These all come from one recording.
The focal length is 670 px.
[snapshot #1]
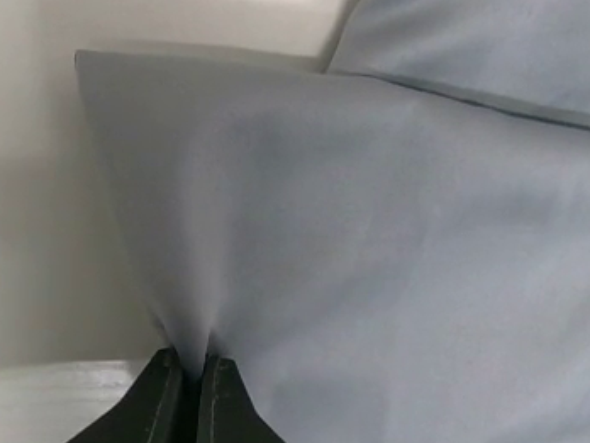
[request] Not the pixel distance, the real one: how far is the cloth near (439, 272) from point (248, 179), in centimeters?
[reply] ~6.8 centimetres
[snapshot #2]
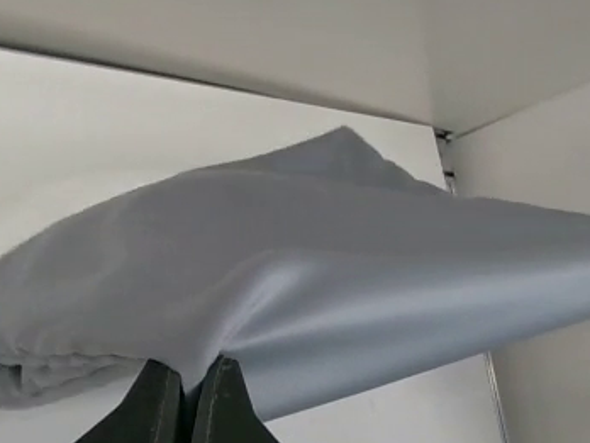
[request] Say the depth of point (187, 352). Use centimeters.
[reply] ~13.6 centimetres
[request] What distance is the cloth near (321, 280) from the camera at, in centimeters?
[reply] ~19.2 centimetres
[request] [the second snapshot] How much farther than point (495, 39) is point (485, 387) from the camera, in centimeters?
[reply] ~15.0 centimetres
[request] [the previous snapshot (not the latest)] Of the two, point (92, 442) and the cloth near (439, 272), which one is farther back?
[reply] the cloth near (439, 272)
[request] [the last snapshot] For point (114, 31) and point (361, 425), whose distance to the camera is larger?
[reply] point (361, 425)
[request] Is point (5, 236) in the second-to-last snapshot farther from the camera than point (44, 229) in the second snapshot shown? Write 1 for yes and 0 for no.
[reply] 0
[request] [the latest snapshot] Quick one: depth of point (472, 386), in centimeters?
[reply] ~87.6 centimetres
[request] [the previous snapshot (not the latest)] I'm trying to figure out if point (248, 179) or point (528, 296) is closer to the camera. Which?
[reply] point (248, 179)
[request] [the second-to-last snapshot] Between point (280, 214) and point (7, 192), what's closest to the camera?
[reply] point (7, 192)
